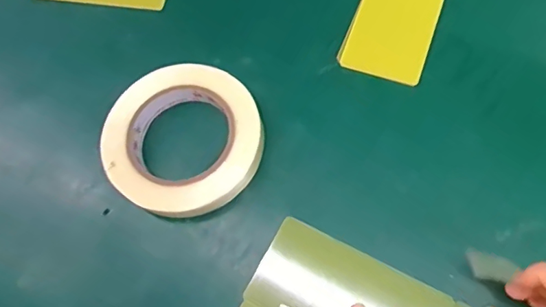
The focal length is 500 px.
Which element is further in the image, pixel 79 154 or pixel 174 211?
pixel 79 154

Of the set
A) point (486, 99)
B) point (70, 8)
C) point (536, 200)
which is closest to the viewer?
point (536, 200)

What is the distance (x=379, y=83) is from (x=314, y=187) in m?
0.10

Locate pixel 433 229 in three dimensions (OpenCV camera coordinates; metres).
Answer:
(0.122, 0.058, 0.370)

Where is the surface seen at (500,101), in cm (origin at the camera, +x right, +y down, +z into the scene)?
(18.8, -4.3, 39.1)

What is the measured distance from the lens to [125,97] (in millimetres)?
414

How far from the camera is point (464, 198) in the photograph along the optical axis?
374mm

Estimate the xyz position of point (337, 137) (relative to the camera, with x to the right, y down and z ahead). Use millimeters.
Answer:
(54, -14, 406)

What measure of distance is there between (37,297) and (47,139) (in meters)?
0.12

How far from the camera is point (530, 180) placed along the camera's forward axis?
1.188 feet

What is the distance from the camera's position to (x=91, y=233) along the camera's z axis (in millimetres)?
406

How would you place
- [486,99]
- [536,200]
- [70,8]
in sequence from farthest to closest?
[70,8]
[486,99]
[536,200]

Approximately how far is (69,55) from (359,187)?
0.906 feet

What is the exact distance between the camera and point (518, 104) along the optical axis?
38.6 cm

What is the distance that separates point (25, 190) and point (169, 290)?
14.4cm

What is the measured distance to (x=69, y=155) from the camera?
0.43 meters

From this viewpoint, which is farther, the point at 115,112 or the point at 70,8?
the point at 70,8

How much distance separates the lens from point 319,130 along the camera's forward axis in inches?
16.08

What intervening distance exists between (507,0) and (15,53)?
429 mm

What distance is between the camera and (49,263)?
408mm

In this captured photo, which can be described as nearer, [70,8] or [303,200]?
[303,200]

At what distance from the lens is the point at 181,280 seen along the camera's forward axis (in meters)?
0.38

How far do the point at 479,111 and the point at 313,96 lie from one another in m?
0.14
